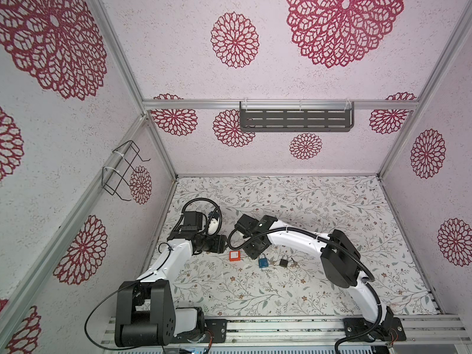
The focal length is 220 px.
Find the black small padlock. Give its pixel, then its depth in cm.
(284, 263), 91.5 cm
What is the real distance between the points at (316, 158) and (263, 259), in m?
0.620
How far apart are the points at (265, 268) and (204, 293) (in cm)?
25.1
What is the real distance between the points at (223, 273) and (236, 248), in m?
0.250
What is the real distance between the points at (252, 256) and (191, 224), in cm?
25.0
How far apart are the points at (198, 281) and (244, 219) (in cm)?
35.4
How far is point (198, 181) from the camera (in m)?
1.213
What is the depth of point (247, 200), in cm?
112.9
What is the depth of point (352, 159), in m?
1.215
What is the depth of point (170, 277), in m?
0.493
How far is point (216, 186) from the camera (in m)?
1.179
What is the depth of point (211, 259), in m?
0.926
